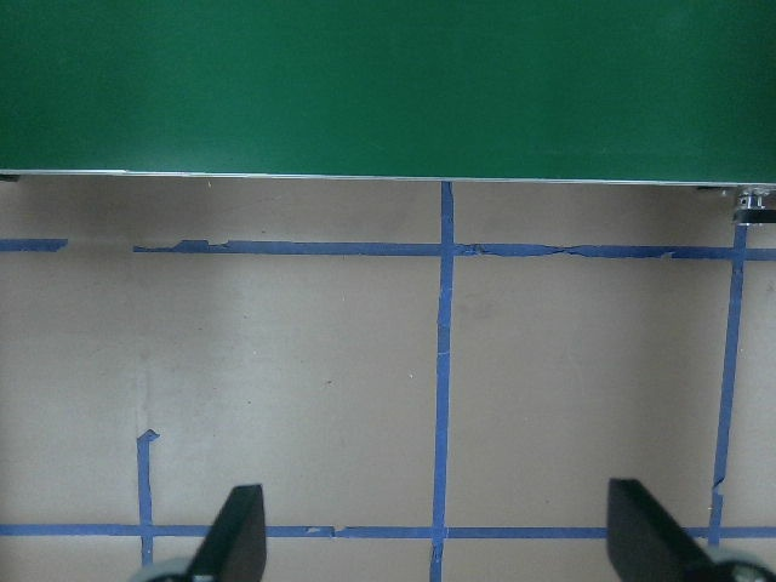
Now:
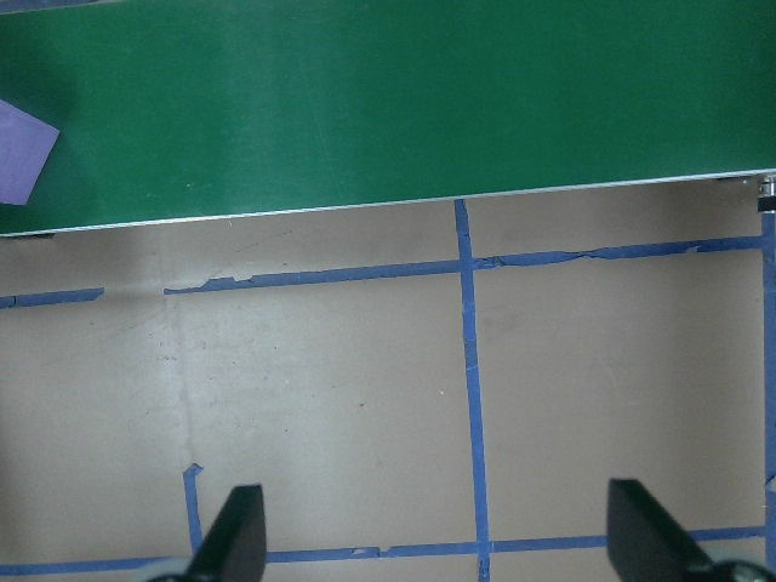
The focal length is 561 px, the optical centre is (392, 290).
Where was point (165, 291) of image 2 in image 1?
[135, 249]
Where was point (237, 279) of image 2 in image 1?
[211, 243]
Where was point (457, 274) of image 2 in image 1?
[438, 258]
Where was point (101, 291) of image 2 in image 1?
[64, 243]
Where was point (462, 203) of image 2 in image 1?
[449, 186]
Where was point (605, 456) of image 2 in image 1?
[565, 450]
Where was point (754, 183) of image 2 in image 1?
[732, 195]
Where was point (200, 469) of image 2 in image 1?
[156, 436]
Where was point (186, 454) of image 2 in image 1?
[141, 419]
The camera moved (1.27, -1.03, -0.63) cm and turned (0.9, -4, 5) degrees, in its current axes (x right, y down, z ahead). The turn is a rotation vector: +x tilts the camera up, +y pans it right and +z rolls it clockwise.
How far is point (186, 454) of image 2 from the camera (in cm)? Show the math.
In image 1: (141, 419)
Lens distortion: small
Corrected for the turn = (141, 419) rotated by (-0.9, 4, -5) degrees = (198, 444)
Parallax in x = 198 - 186 = 12 px
Pixels from centre = 198 - 392 = -194 px
Depth = (focal length * move right - pixels from centre * move ahead) / parallax = (561 * 1.27 - (-194) * (-0.63)) / 12 = (712.47 - 122.22) / 12 = 590.25 / 12 = 49.2 cm
